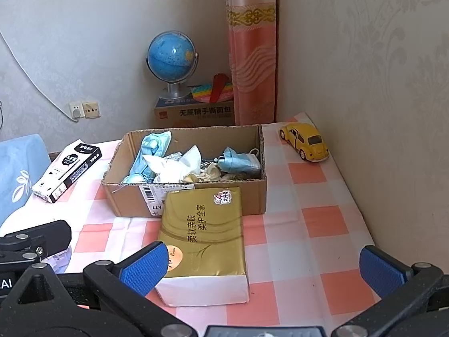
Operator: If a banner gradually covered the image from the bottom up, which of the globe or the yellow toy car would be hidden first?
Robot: the yellow toy car
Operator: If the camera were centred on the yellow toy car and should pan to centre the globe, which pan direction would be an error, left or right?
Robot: right
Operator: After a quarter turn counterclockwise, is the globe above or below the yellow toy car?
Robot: below
